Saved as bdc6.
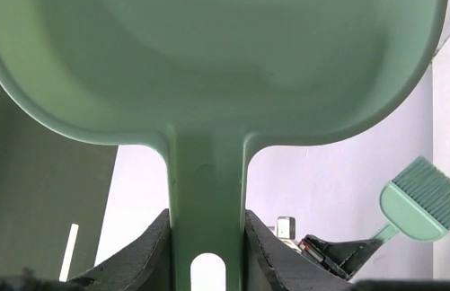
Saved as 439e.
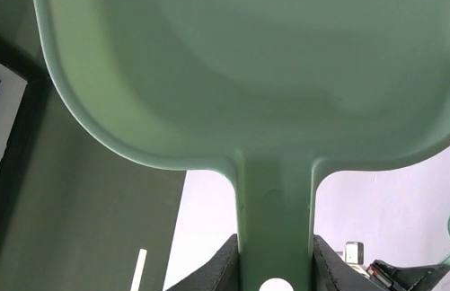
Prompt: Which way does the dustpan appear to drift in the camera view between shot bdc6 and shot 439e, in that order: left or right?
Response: right

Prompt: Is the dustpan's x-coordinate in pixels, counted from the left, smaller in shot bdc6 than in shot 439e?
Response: yes

